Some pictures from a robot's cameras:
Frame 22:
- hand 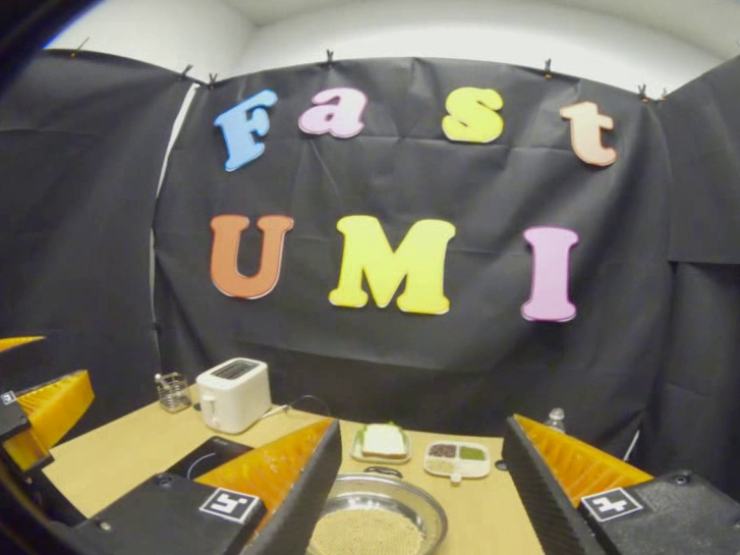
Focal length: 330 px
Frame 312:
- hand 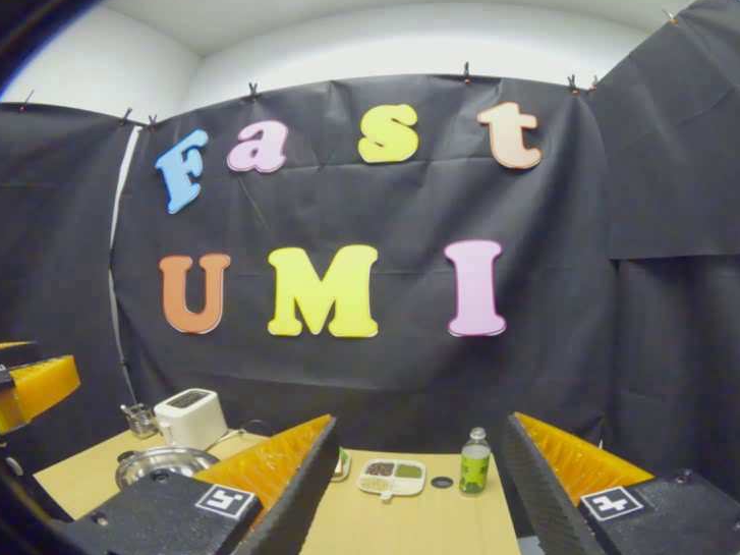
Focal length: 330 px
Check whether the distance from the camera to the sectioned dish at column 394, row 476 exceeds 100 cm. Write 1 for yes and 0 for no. 0
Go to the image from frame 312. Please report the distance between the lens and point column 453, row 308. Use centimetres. Roughly 91.8 cm.
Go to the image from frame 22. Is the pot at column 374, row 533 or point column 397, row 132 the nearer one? Should be the pot at column 374, row 533.
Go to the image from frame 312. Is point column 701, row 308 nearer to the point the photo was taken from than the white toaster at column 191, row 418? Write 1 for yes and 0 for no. 1
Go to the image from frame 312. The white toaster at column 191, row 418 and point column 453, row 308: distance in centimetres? Roughly 84.3 cm.
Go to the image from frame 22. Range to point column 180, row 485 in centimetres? 6.5 cm, roughly.
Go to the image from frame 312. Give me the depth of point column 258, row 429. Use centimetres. Estimated at 92.9 cm.
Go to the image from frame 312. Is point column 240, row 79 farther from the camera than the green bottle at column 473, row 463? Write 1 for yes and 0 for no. 1
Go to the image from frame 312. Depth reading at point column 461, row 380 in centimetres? It's about 89.9 cm away.
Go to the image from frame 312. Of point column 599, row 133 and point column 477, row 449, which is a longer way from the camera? Point column 599, row 133 is further.
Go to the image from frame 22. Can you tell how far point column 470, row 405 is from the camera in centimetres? Depth: 89.7 cm.
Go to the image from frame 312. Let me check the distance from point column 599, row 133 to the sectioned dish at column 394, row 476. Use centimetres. I'd say 132.2 cm.
